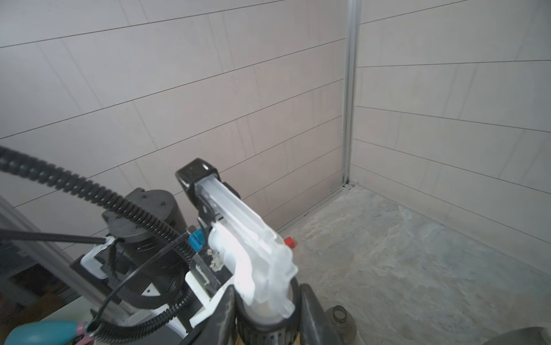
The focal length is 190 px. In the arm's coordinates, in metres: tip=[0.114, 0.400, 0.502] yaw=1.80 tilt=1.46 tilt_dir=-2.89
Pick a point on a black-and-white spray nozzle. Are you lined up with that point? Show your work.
Black-and-white spray nozzle: pixel (247, 244)
Spot straight below the gripper: (268, 293)
Error right in the image ≈ -0.001 m
Error up in the image ≈ 0.003 m
Image right, in the arm's axes = (cos(yaw), sin(yaw)) = (cos(1.80), sin(1.80)) = (-0.227, 0.974)
Image up, in the arm's axes = (-sin(yaw), cos(yaw)) = (-0.974, -0.227)
Move = error right × image right + error up × image up = -0.001 × (-0.227, 0.974) + 0.003 × (-0.974, -0.227) = (-0.003, -0.002) m
Goal = tip + move = (0.114, 0.400) + (-0.003, -0.002) = (0.111, 0.398) m
Distance to move = √((-0.003)² + (-0.002)²) = 0.004 m
Lined up (within 0.02 m)? 0.004 < 0.02, so yes
